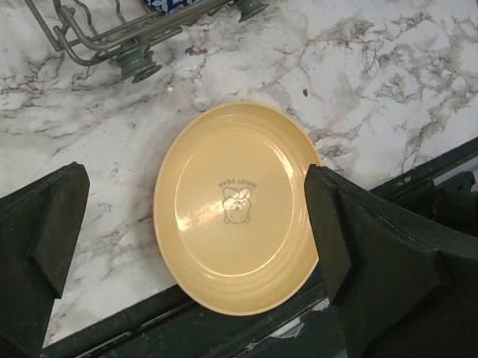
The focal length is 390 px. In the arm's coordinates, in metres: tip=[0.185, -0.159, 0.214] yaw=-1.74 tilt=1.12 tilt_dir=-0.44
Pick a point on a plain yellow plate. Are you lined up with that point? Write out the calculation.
Plain yellow plate: at (233, 227)
Where the gripper would land if lowered vertically: (90, 187)
Gap right in the image ≈ 0.139 m
Gap up in the image ≈ -0.038 m
Image right, in the arm's axes = (cos(yaw), sin(yaw)) = (cos(-1.74), sin(-1.74)) = (-0.168, -0.986)
Image up, in the arm's axes = (-sin(yaw), cos(yaw)) = (0.986, -0.168)
Move = gap right × image right + gap up × image up = 0.139 × (-0.168, -0.986) + (-0.038) × (0.986, -0.168) = (-0.061, -0.131) m
New position = tip + move = (0.185, -0.159) + (-0.061, -0.131) = (0.124, -0.290) m
Length of the move = √((-0.061)² + (-0.131)²) = 0.145 m
Lined up (within 0.02 m)? 0.145 ≥ 0.02, so no
